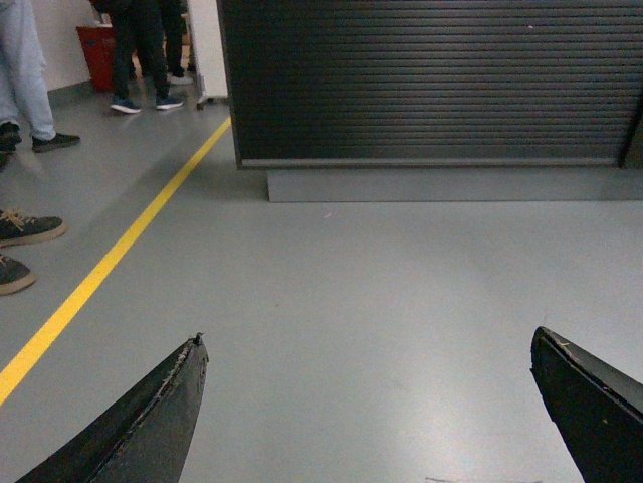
Who's closer to the camera, pixel (525, 156) or pixel (381, 40)?
pixel (381, 40)
Looking at this photo, what's the depth of pixel (374, 120), in m? Just the number.
1.38
How far off is pixel (279, 302) from whoever took this picture, in m? Just the number.
1.09
What distance is pixel (618, 40) from the camera at, in m? Just the number.
1.27
